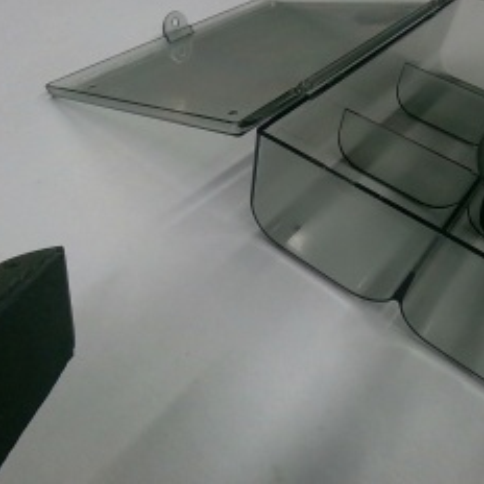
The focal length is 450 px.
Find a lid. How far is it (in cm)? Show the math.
Location: (163, 88)
Opposite edges: (73, 98), (395, 37)
Span in pixels = sqrt((395 - 73)**2 + (98 - 37)**2) = 328 px
Real span ~ 15.1 cm
Depth = focal length * real span / span in pixels = 450 * 15.1 / 328 = 20.7 cm
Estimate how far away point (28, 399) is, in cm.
7.8
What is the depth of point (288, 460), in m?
0.124
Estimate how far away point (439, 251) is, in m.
0.122
